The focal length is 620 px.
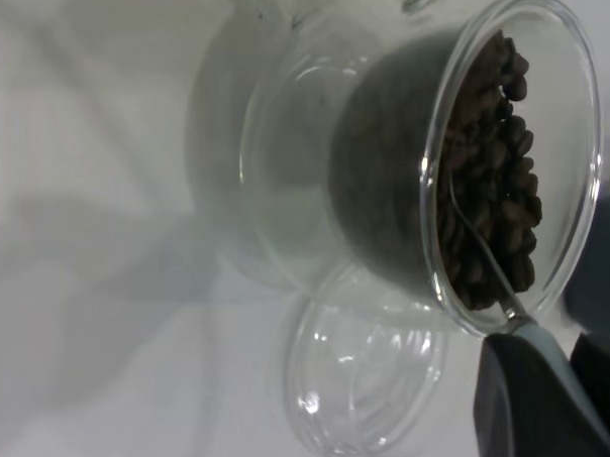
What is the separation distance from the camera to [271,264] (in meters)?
0.22

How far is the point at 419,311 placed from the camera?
0.28 metres

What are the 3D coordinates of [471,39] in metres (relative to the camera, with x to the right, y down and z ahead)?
(0.041, -0.047, 0.155)

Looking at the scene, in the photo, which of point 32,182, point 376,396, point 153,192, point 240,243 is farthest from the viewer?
point 376,396

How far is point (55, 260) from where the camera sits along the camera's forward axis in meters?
0.17

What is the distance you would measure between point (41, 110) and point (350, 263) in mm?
128

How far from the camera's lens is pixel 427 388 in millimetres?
297

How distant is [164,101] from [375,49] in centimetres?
9.1

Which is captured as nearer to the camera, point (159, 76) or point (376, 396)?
point (159, 76)

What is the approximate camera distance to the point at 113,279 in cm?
18.0

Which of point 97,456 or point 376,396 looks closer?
point 97,456

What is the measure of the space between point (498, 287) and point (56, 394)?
4.98 inches

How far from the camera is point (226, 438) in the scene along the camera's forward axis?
0.714 ft

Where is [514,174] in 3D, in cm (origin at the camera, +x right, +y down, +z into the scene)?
(6.1, -1.6, 18.1)

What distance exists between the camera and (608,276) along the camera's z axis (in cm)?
33.7

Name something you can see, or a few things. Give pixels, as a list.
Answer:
- blue spoon (529, 339)

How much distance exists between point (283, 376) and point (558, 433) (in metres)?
0.15

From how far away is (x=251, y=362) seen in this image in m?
0.22
